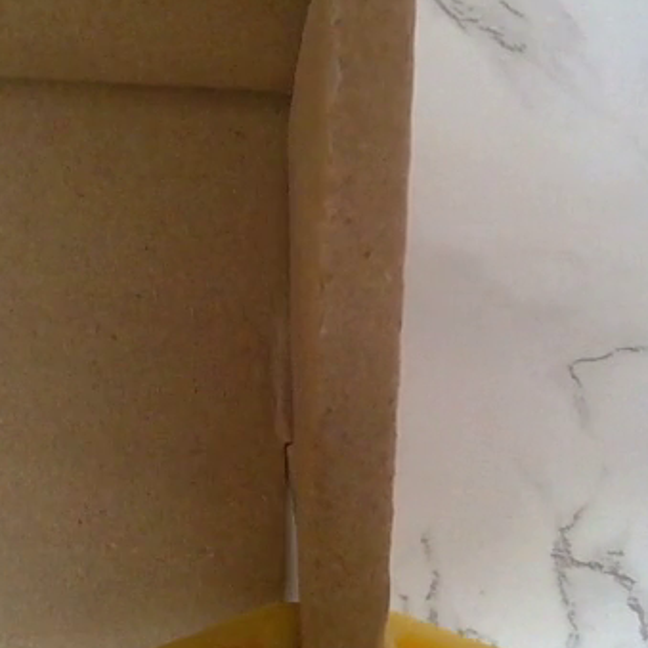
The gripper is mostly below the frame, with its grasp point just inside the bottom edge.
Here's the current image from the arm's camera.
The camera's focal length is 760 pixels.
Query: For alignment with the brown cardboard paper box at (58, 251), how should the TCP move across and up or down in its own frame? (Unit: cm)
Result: Left by 3.9 cm; up by 4.1 cm
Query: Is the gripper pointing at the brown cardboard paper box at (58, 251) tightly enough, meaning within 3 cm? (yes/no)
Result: No
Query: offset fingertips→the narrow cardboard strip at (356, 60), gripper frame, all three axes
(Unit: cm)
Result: Right by 0.2 cm; up by 6.8 cm; back by 1.0 cm
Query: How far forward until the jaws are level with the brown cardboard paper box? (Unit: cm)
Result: About 3.2 cm
